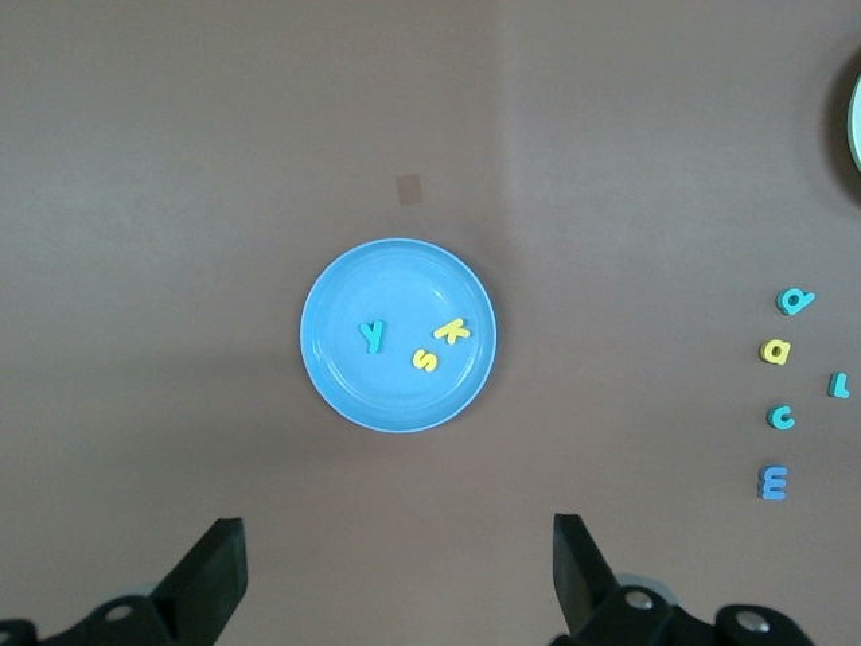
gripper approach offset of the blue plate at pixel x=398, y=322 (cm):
38.0
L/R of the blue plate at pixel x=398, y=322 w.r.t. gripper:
left
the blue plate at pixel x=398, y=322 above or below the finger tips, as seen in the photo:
above
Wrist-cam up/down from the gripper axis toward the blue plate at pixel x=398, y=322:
up
